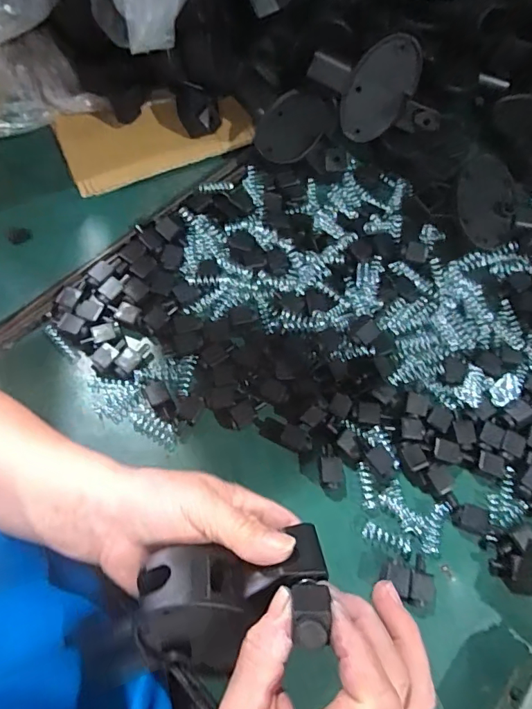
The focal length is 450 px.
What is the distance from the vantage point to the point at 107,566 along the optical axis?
10.29 inches

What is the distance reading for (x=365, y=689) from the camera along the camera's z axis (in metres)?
0.190

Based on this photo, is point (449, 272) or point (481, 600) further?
point (449, 272)

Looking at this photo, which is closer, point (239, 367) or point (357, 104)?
point (239, 367)

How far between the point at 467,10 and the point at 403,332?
12.44 inches

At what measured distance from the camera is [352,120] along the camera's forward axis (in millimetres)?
489

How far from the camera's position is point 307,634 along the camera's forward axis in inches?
8.30

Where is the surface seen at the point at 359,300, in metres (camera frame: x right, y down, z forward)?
(0.091, -0.052, 0.437)

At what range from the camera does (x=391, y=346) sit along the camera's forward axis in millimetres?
433

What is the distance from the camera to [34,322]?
17.34 inches

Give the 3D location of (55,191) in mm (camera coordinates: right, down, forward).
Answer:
(-230, -178, 494)

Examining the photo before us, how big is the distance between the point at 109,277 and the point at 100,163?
0.481 feet

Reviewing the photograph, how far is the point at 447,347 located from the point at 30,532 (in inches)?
14.80

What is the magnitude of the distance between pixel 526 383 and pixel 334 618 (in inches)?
12.41

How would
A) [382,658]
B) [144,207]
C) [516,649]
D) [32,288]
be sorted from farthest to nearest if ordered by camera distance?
[144,207] > [32,288] > [516,649] > [382,658]

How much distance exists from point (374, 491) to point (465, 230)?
0.910 feet

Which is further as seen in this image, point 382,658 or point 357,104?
point 357,104

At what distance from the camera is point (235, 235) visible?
18.64 inches

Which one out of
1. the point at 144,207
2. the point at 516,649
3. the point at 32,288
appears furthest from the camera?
the point at 144,207

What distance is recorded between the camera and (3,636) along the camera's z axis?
0.244 m

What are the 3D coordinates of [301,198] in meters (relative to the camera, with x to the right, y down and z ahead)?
(0.039, -0.170, 0.494)

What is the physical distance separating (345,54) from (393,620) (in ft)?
1.671

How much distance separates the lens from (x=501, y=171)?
18.64 inches
